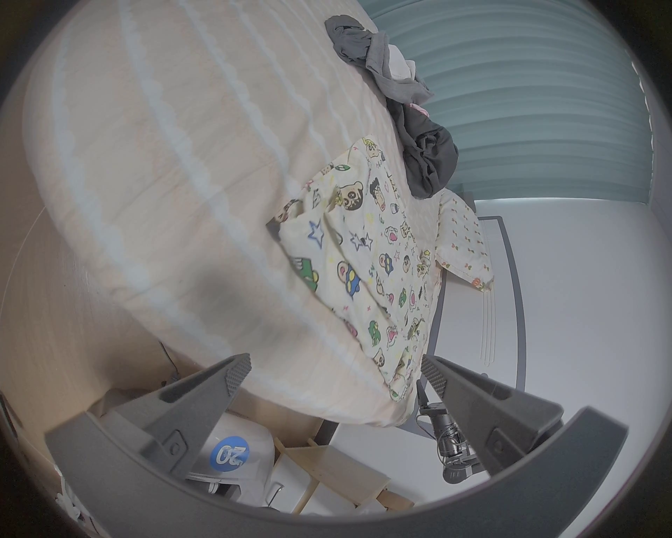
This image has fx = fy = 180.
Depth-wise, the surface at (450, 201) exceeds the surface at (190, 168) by 890 millimeters.
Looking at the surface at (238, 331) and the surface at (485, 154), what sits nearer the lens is the surface at (238, 331).
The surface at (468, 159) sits 1166 millimeters from the camera.
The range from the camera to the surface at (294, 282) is 179 millimeters.
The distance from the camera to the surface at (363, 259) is 234 millimeters.
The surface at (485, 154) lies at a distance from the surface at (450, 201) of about 702 millimeters.
